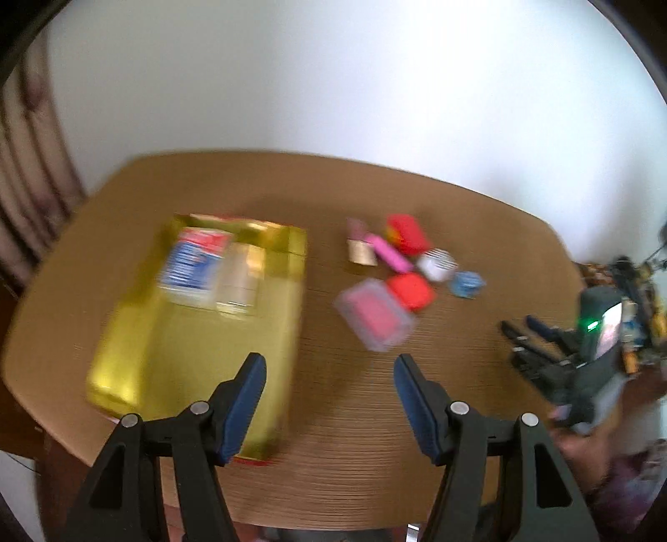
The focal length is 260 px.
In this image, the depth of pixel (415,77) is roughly 12.5 inches.
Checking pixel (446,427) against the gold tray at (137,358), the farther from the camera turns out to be the gold tray at (137,358).
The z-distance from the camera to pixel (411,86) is 13.2 inches.
